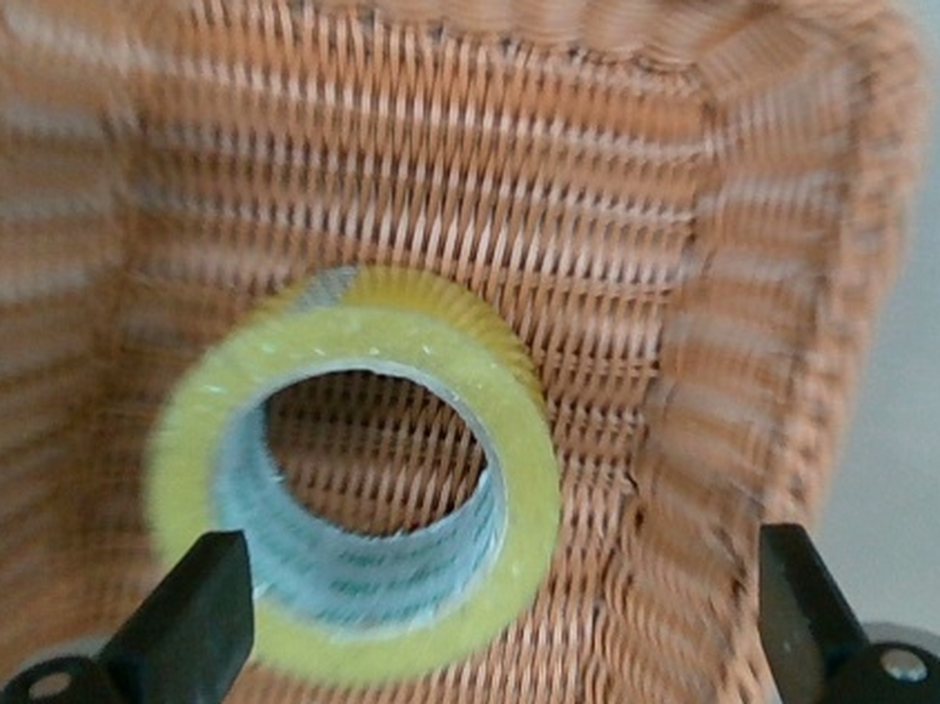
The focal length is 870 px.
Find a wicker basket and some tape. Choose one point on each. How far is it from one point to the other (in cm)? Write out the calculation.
Wicker basket: at (217, 56), depth ≈ 24.3 cm
Tape: at (357, 609), depth ≈ 24.0 cm
Gap in the image plane ≈ 16.0 cm
Depth gap = 24.3 − 24.0 = 0.3 cm
Distance = √(gap in the image plane² + depth gap²) = √(16.0² + 0.3²) = 16.0 cm
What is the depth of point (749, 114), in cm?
24.1
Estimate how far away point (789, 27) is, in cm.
21.4
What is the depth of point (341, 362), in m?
0.213
